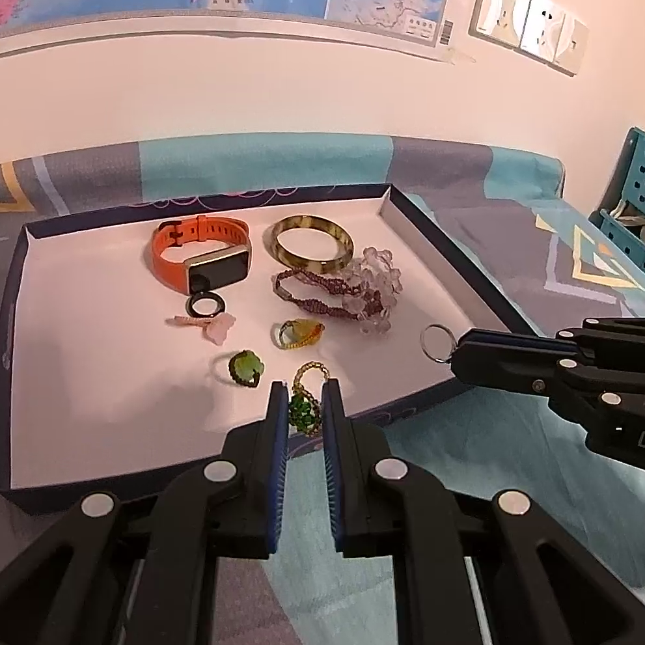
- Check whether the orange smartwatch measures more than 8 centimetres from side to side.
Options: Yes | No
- No
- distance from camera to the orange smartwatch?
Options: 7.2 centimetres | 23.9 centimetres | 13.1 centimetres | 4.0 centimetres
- 23.9 centimetres
